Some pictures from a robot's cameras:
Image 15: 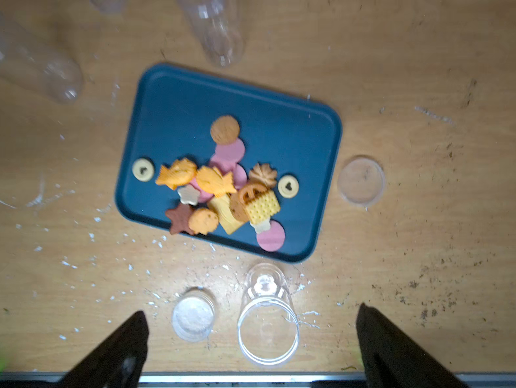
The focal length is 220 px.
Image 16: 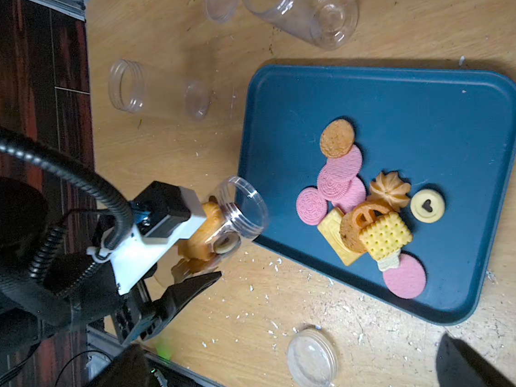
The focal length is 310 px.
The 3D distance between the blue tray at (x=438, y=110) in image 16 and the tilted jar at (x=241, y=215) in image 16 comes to 211mm.
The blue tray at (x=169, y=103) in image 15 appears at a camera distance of 336mm.
